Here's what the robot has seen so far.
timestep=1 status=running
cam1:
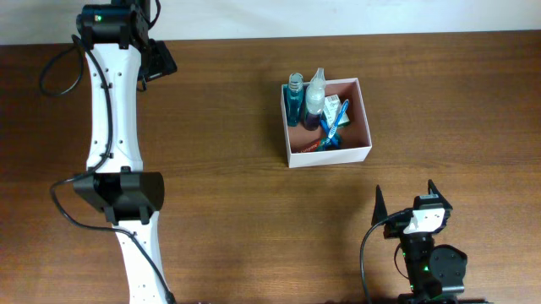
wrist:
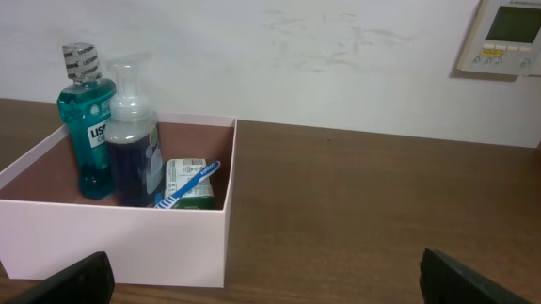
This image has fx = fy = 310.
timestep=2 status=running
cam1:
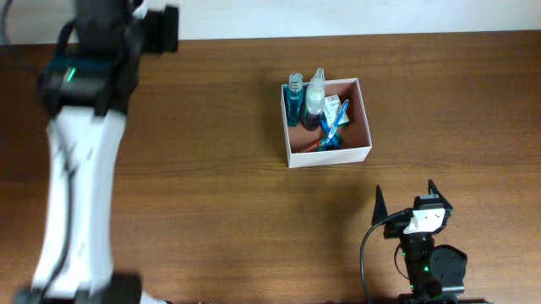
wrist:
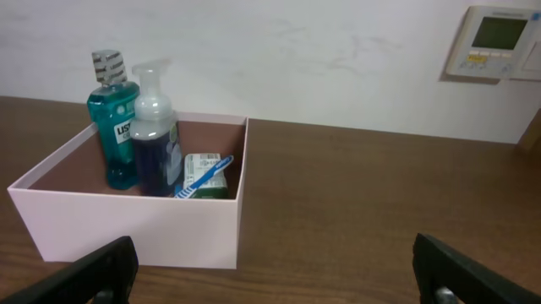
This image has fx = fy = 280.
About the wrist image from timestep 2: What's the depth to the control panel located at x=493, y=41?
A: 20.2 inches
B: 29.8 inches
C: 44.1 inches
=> A
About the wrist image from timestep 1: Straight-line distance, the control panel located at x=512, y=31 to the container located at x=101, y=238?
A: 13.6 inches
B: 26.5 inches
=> B
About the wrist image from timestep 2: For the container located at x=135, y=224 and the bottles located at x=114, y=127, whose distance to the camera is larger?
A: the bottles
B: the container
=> A
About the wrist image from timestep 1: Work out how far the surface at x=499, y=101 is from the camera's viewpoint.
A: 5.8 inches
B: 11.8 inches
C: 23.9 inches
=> C
